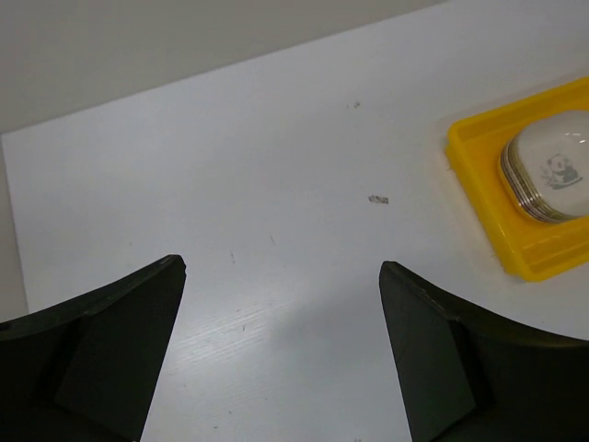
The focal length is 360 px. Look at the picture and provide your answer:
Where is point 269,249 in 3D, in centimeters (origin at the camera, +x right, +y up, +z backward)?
(-3.8, -3.7, -53.8)

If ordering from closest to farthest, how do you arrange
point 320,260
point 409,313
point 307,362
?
1. point 409,313
2. point 307,362
3. point 320,260

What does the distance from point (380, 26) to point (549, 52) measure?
0.974 feet

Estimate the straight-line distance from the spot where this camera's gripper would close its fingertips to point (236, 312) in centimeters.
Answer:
39.0

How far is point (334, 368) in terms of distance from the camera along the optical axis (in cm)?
49.7

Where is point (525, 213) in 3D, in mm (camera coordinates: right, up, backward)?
(335, 16, -521)

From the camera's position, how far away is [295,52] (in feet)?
2.039

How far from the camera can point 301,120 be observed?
59.1 cm

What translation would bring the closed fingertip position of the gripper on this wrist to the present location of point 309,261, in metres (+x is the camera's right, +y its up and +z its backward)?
(0.028, -0.039, -0.384)

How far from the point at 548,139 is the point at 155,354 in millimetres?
589

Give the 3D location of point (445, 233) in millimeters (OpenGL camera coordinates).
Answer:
(228, -14, -544)

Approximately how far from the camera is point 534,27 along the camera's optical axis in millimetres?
636

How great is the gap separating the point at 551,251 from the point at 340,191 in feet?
1.078

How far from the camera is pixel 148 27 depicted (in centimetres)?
49.8

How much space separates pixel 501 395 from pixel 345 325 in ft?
1.525

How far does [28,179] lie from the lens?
1.861ft

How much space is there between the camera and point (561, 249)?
53.7 cm

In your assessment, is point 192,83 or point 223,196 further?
point 192,83

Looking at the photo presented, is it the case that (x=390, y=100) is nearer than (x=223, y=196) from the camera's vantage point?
No

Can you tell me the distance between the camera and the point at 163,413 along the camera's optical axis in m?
0.484

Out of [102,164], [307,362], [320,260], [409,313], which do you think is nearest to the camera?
[409,313]

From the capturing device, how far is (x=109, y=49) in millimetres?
509

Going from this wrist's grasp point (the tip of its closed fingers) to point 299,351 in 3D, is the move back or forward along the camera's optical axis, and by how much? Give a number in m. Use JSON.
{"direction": "forward", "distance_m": 0.354}

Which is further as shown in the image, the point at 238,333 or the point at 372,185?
the point at 372,185

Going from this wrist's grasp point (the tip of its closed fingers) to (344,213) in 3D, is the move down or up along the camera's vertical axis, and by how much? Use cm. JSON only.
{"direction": "up", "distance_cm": 3.4}

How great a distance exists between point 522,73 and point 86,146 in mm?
741

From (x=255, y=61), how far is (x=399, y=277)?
0.590 m
